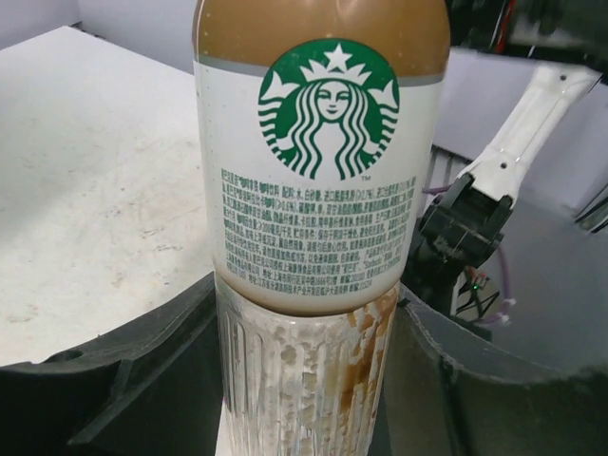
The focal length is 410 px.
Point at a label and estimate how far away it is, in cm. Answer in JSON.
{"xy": [317, 125], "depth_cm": 6.7}
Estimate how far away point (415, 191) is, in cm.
8.4
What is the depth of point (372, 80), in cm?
6.4
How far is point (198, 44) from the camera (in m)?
0.070
